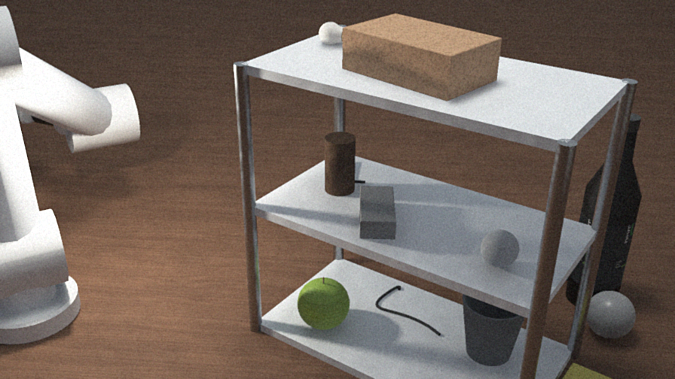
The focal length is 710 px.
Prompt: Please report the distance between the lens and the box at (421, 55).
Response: 741 millimetres

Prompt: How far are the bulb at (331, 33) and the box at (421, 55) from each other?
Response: 191 millimetres

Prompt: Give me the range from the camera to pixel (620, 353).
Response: 988 millimetres

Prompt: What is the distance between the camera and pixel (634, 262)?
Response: 1190 millimetres

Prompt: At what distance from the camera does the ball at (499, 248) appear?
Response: 785 millimetres

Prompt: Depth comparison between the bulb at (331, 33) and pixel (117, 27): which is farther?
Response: Pixel (117, 27)

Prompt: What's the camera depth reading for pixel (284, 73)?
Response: 815 millimetres

